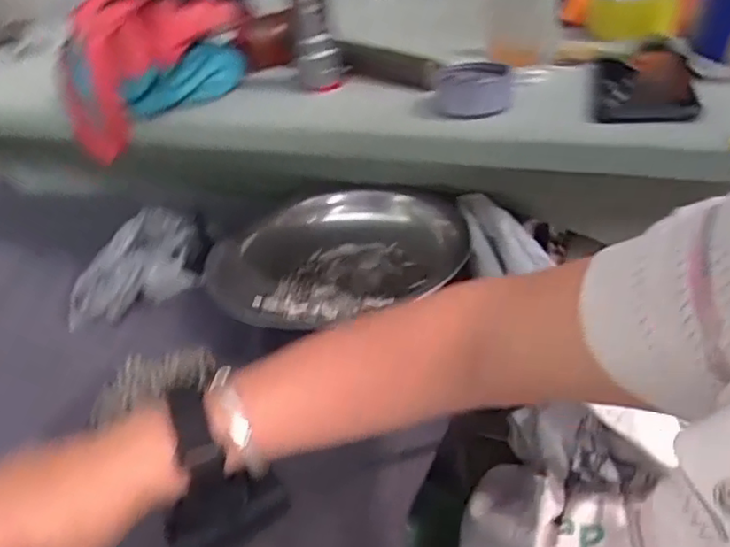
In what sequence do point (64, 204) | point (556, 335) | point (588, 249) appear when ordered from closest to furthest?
point (556, 335)
point (588, 249)
point (64, 204)

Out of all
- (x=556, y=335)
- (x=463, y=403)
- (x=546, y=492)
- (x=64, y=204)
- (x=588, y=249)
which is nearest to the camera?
(x=556, y=335)

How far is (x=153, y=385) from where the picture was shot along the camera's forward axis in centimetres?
53.4

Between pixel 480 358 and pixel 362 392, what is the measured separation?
0.234 feet

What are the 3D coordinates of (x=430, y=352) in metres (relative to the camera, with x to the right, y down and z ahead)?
(0.037, 0.045, 0.364)

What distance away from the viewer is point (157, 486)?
1.157 ft

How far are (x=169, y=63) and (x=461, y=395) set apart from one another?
43.4 cm

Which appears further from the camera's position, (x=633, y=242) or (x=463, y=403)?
(x=463, y=403)

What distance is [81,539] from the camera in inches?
13.48

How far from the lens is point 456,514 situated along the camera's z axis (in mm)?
815

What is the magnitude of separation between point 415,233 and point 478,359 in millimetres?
351

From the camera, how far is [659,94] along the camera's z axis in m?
0.63

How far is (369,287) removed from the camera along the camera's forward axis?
0.68 metres

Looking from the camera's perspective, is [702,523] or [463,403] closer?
[702,523]

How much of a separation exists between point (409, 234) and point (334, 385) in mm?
354

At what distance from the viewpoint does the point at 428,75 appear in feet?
1.98

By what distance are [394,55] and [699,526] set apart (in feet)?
1.63

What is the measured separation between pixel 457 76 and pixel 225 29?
26.2cm

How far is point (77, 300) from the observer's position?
69.6 centimetres

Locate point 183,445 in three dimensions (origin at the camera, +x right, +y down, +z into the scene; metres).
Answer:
(-0.100, 0.095, 0.356)

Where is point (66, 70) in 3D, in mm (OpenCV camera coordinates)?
(-298, -203, 649)

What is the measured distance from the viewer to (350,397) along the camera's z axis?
1.227ft
